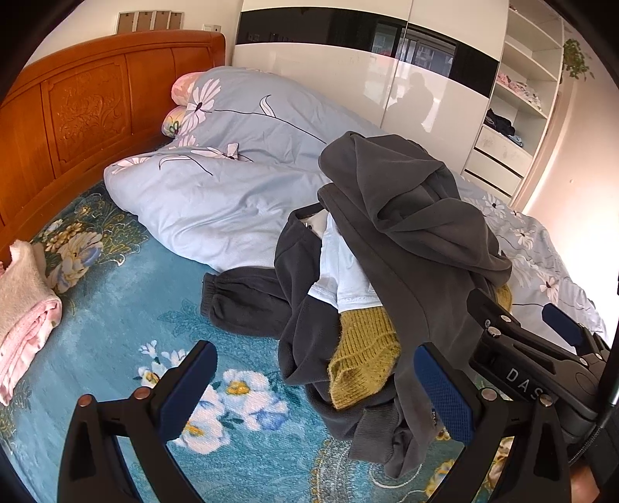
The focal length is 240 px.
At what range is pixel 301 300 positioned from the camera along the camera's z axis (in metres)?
0.335

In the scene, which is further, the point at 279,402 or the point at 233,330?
the point at 233,330

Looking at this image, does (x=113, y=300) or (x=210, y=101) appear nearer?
(x=113, y=300)

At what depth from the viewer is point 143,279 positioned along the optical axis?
37.0 cm

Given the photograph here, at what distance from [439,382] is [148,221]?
546 millimetres

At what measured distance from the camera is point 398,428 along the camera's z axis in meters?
0.226

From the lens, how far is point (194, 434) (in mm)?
223

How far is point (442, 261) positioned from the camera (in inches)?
9.69

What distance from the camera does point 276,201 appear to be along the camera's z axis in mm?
477

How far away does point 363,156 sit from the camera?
254 mm

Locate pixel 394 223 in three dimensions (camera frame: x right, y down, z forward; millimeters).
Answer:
(89, -52, 245)

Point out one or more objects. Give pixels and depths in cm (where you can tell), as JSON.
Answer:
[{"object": "pale blue floral duvet", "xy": [217, 185], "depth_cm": 42.2}, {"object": "mustard knit sweater", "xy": [363, 355], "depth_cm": 23.2}, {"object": "teal floral bedspread", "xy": [115, 329], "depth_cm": 29.1}, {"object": "carved wooden headboard", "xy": [77, 101]}, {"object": "white garment", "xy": [341, 266], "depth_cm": 30.6}]

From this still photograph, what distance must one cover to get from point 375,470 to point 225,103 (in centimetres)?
97.9

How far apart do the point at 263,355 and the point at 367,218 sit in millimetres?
233

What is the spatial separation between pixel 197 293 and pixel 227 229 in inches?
5.15

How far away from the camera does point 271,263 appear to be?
15.47 inches

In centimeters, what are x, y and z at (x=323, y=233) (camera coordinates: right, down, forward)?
(1.7, -6.3, 39.5)

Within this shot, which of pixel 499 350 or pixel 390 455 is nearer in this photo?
pixel 499 350
